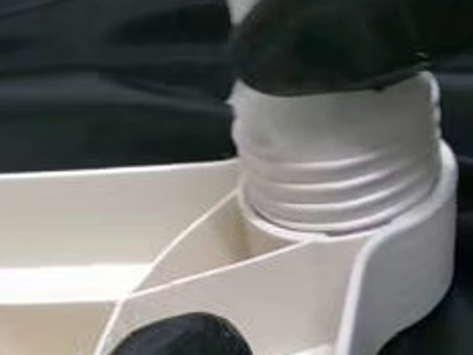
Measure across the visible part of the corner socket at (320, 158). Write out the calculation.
Real span: about 4.4 cm
Edges: (239, 163), (440, 151)
Span in pixels = sqrt((440 - 239)^2 + (163 - 151)^2) = 201 px
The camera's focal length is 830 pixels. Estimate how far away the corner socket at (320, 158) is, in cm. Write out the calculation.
Distance from the camera = focal length * real span / span in pixels = 830 * 4.4 / 201 = 18.2 cm
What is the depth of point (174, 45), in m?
0.337
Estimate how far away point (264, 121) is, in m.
0.168
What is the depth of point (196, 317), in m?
0.104
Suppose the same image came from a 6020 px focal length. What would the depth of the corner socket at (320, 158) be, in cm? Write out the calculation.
Distance from the camera = focal length * real span / span in pixels = 6020 * 4.4 / 201 = 131.8 cm
